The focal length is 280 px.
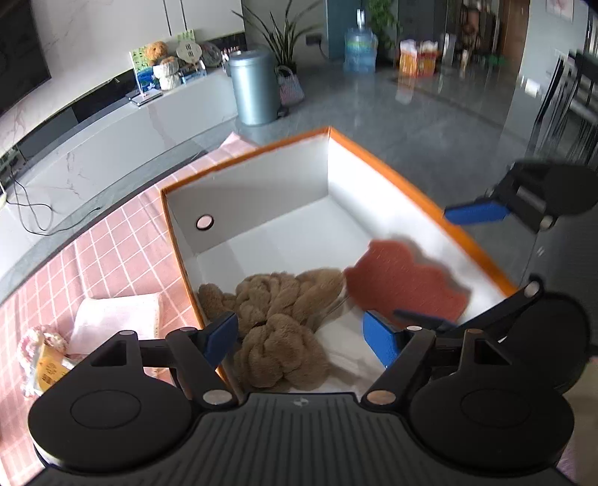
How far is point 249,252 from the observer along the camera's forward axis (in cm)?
34.8

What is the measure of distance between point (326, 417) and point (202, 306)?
0.180 meters

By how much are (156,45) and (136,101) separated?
12.85 inches

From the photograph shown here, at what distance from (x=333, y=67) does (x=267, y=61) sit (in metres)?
1.170

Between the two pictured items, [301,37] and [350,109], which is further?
[301,37]

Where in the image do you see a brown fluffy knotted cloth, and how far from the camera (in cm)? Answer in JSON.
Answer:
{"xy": [277, 317], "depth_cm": 20.5}

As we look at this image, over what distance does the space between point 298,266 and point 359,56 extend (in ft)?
7.401

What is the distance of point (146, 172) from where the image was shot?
4.055 feet

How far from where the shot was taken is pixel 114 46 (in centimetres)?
91.1

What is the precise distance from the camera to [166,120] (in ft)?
3.982

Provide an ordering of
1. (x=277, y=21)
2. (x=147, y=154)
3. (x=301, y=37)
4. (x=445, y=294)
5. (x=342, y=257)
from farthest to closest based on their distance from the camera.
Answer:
(x=301, y=37) → (x=277, y=21) → (x=147, y=154) → (x=342, y=257) → (x=445, y=294)

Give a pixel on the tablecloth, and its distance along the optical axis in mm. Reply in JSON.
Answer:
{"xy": [112, 246], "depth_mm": 373}

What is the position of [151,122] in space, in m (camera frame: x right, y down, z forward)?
(-0.757, -0.647, 1.161)

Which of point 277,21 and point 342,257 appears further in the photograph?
point 277,21

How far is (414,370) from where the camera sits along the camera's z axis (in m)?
0.068

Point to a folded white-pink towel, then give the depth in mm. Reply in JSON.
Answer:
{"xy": [120, 317], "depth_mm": 281}

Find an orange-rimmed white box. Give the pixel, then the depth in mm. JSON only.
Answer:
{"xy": [392, 175], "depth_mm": 258}

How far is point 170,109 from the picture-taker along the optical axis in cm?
119.2

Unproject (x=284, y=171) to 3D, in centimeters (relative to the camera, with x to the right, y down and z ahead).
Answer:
(-1.9, -9.6, 32.8)

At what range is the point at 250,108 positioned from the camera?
52.74 inches

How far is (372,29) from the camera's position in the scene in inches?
72.27

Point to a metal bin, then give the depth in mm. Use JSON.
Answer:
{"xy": [252, 88], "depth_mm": 1240}

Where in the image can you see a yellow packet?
[41,355]
